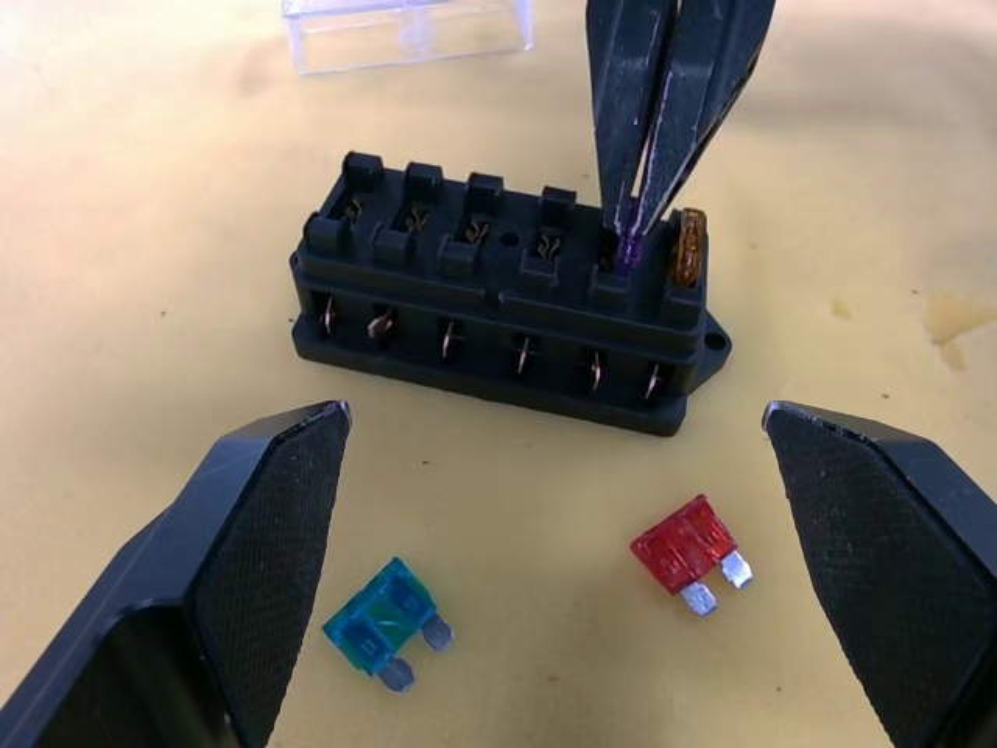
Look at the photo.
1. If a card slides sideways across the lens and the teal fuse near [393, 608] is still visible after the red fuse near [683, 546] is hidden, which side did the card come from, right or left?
right
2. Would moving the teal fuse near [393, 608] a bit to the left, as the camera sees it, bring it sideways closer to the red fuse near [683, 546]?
no
